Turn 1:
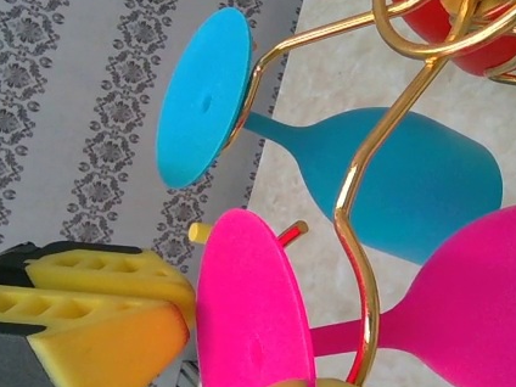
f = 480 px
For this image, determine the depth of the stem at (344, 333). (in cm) Roughly 13.2 cm.
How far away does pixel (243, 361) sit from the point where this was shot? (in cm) Looks like 12.7 cm.
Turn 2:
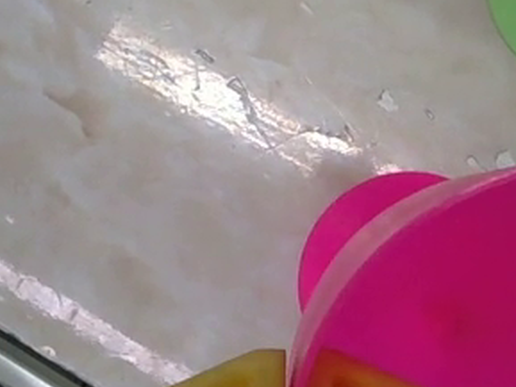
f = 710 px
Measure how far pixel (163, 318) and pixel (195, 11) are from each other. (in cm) Approximately 11.4 cm.
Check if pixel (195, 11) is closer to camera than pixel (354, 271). nope
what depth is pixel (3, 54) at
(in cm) Maybe 26.8 cm.
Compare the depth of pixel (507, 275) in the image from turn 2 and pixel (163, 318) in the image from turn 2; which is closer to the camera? Going with pixel (507, 275) in the image from turn 2.
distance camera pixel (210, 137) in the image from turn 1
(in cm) I'd say 18.6 cm.
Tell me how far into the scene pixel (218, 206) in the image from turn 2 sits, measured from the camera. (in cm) I'd say 26.0 cm.
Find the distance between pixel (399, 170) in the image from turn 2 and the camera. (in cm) Close to 25.3 cm.
